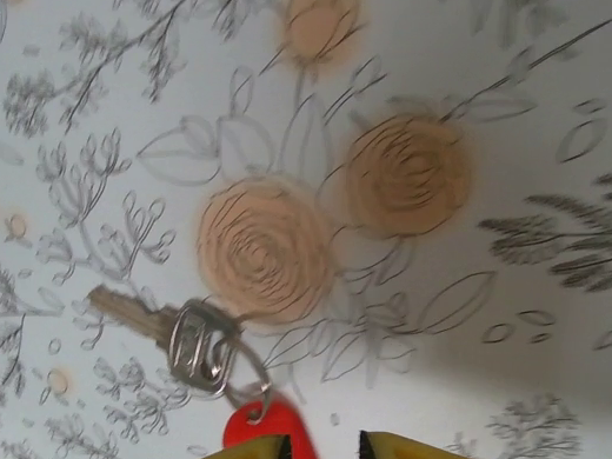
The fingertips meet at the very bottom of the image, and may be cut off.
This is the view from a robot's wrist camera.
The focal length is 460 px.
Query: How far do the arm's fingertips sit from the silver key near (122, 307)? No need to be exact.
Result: The Euclidean distance from the gripper fingertips to the silver key near (122, 307) is 8 centimetres.
